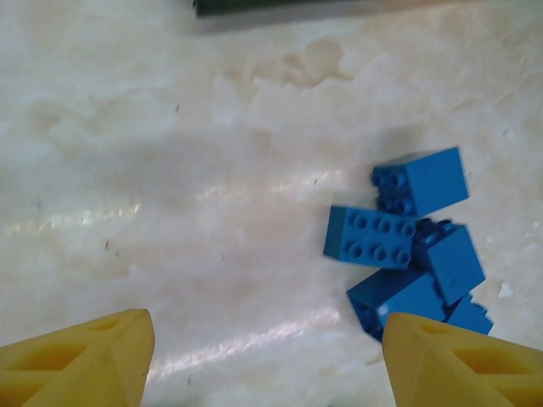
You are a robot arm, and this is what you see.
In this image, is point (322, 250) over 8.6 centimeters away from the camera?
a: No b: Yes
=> b
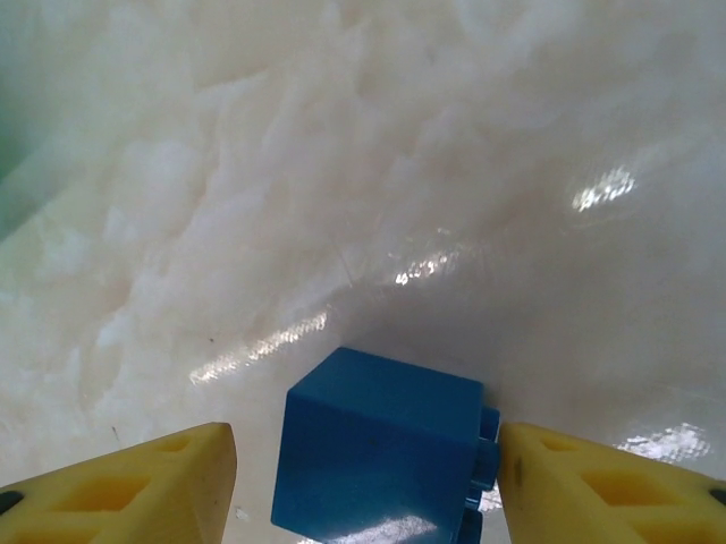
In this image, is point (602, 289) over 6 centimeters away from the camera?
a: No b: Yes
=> b
